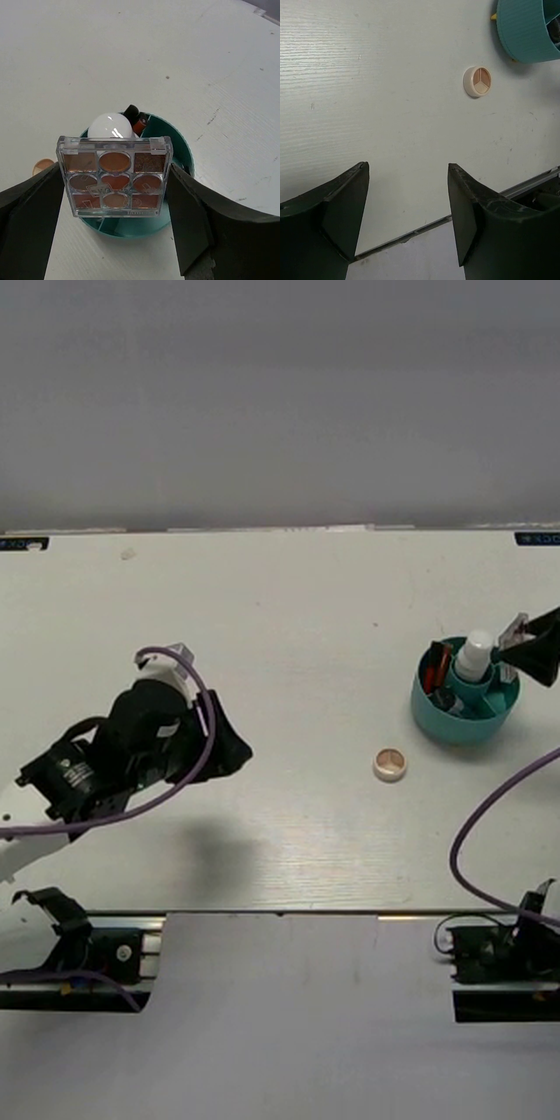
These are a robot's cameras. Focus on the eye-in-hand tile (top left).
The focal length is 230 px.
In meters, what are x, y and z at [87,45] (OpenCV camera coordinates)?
(-0.109, -0.197, 0.472)

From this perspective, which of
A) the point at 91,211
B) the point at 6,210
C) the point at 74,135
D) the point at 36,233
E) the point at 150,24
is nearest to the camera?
the point at 6,210

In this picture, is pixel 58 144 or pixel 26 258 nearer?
pixel 26 258

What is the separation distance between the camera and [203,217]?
80mm

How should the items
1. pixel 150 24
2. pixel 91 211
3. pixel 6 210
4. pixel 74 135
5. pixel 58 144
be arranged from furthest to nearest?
pixel 150 24 > pixel 74 135 > pixel 91 211 > pixel 58 144 > pixel 6 210

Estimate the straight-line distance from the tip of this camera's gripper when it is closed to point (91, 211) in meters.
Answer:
0.039

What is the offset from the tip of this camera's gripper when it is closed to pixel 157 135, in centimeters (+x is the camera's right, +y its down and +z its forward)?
(3.9, -2.6, 16.8)

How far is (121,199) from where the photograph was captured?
15.2 cm

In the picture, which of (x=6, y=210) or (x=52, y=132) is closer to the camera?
(x=6, y=210)

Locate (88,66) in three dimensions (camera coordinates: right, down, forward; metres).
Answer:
(-0.103, -0.147, 0.449)

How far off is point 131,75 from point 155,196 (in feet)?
1.046

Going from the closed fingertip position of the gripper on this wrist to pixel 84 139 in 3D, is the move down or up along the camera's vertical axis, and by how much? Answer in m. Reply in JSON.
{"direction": "up", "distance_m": 0.019}

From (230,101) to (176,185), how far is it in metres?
0.306

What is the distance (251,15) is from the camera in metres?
0.453

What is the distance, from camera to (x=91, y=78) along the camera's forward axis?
436 millimetres

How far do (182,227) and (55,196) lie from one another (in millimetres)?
68

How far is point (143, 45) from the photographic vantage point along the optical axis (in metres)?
0.454

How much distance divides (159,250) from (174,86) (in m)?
0.265

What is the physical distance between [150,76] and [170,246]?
0.933 ft

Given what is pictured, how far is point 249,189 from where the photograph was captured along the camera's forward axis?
325 millimetres

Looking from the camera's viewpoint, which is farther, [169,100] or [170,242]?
[169,100]

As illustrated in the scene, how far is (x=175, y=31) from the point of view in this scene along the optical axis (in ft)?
1.507

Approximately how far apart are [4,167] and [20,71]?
21.0 cm

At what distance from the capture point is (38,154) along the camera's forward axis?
1.258 feet

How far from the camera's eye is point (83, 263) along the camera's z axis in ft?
1.009

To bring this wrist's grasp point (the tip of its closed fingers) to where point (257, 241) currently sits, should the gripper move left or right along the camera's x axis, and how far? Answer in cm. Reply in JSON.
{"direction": "right", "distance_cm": 4.2}

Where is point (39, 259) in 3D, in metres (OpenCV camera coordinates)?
(-0.046, 0.055, 0.100)
